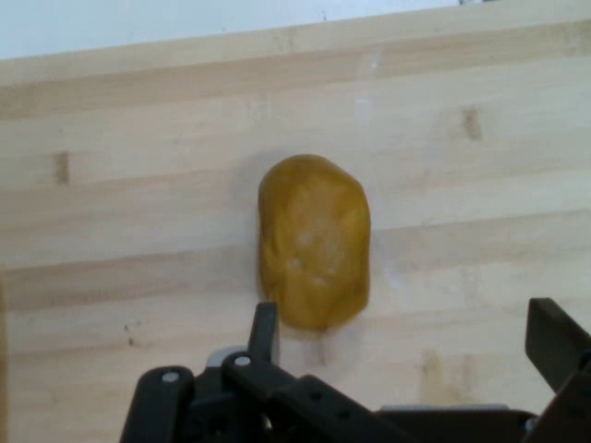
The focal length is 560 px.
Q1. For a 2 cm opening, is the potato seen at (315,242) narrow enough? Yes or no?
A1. no

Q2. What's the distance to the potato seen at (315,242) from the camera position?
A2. The depth is 26.7 cm.

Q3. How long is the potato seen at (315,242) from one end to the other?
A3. 9.2 cm, roughly.

